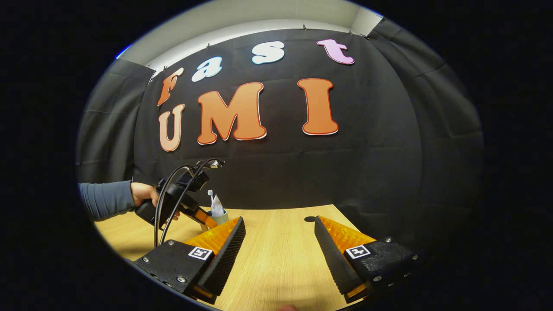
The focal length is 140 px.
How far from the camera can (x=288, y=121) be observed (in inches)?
21.68

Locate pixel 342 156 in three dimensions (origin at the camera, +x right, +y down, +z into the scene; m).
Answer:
(0.271, -0.016, 0.540)

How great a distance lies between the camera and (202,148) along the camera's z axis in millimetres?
625

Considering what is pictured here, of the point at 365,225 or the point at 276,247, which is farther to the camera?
the point at 365,225

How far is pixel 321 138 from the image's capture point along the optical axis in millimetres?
542

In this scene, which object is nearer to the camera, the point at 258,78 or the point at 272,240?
the point at 272,240

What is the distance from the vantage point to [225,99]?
0.580 m

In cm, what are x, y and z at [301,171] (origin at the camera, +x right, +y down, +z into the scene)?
(9.8, 5.7, 57.8)

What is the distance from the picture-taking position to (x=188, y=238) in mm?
331

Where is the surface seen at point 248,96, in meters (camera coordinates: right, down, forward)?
(-0.135, -0.328, 0.562)

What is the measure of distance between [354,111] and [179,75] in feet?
3.703

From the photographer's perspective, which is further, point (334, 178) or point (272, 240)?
point (334, 178)

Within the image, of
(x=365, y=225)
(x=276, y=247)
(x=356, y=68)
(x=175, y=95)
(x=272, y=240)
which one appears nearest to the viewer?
(x=276, y=247)

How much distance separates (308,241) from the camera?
0.336 metres

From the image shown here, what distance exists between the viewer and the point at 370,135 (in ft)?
1.648

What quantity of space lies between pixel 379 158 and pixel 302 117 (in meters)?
0.409

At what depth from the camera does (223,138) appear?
60.0cm

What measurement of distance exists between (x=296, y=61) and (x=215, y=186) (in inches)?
32.50

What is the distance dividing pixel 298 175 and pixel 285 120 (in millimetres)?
268

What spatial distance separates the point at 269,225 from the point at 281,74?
73.6cm

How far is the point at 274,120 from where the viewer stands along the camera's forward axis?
0.558 meters

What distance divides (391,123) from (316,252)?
2.196 ft

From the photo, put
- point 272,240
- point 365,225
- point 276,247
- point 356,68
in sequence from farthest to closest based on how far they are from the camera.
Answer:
point 365,225, point 356,68, point 272,240, point 276,247
